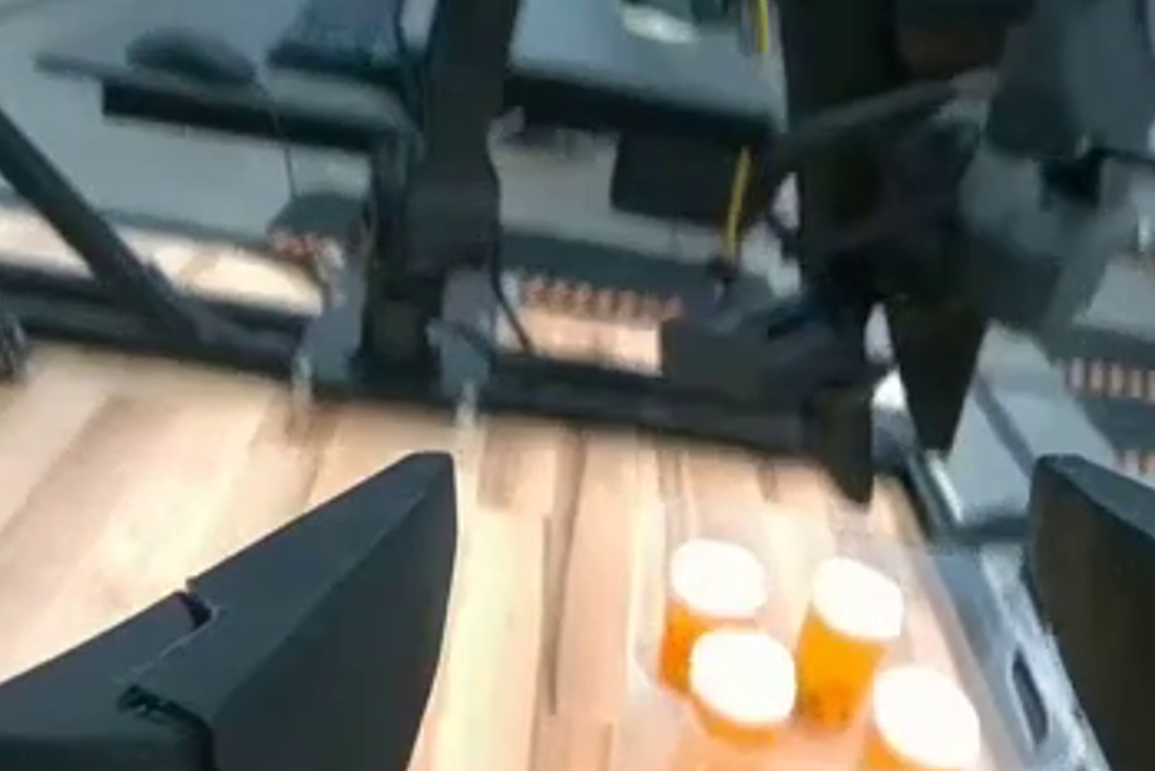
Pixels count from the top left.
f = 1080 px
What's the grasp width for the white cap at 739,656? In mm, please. 45 mm
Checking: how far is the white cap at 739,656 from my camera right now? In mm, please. 465 mm
